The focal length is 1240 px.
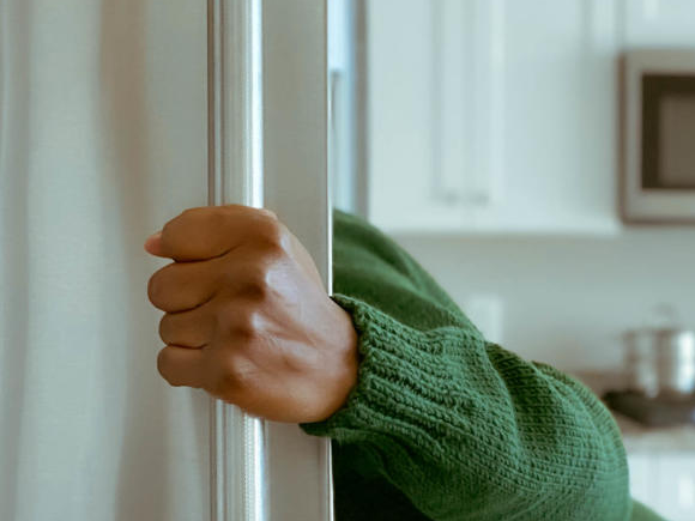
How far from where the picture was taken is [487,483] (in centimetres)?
57

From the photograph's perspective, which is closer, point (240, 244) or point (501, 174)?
point (240, 244)

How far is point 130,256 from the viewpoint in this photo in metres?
0.49

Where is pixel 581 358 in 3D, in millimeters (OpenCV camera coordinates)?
(561, 235, 2934)

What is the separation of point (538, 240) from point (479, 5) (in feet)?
2.01

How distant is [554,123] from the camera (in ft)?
8.61

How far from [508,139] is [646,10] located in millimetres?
394

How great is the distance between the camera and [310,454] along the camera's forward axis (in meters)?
0.48

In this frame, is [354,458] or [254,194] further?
[354,458]

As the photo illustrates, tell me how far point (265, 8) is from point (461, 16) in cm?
220

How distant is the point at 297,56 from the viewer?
0.48 m

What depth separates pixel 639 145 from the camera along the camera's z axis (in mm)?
2561

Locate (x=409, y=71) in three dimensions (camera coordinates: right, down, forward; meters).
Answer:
(0.13, -0.39, 2.62)

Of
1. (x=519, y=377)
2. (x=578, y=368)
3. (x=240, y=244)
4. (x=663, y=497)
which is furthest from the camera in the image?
(x=578, y=368)

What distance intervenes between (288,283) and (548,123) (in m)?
2.23

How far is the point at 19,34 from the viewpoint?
49cm

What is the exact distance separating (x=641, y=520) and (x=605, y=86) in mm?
1799

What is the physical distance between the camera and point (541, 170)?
2629mm

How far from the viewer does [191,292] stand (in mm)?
453

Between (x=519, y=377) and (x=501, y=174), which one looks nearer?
(x=519, y=377)

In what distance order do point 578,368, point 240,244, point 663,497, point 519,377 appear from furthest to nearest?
1. point 578,368
2. point 663,497
3. point 519,377
4. point 240,244

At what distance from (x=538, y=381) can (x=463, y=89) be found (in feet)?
6.73

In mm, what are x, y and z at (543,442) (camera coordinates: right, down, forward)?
(97, 90, 605)
